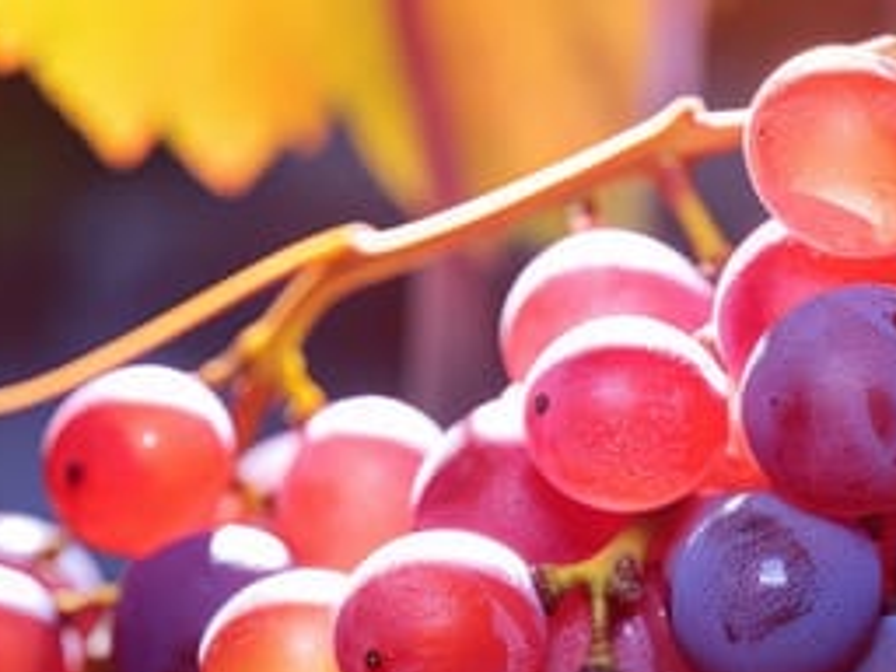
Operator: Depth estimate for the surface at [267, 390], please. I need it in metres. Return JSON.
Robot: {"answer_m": 0.322}
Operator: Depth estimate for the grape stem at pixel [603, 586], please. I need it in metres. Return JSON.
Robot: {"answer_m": 0.272}
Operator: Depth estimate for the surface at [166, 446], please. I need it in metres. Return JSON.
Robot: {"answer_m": 0.299}
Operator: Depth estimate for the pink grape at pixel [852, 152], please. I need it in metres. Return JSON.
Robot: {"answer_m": 0.263}
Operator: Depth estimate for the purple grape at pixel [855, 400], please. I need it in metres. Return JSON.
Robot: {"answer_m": 0.253}
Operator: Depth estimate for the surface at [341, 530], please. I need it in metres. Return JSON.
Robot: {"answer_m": 0.295}
